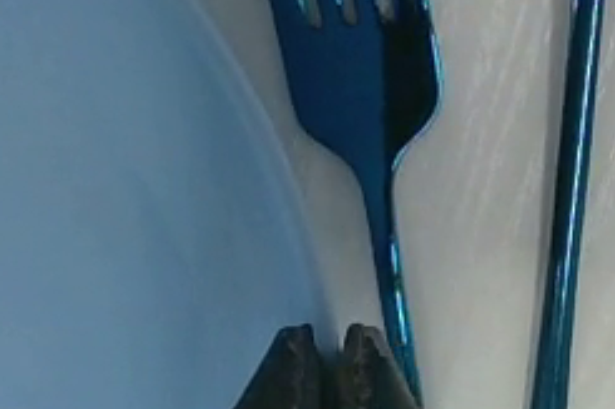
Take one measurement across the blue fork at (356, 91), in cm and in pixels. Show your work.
Physical size ≈ 2.3 cm
Opposite edges: (296, 106), (437, 72)
Apparent size = sqrt((437 - 296)^2 + (106 - 72)^2) = 145 px
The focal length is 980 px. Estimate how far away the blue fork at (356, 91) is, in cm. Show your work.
Depth = focal length * physical size / apparent size = 980 * 2.3 / 145 = 15.5 cm
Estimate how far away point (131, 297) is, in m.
0.173
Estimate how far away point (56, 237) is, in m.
0.171
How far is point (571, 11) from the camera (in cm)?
14.4
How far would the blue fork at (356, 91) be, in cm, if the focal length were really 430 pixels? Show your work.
Depth = focal length * physical size / apparent size = 430 * 2.3 / 145 = 6.8 cm
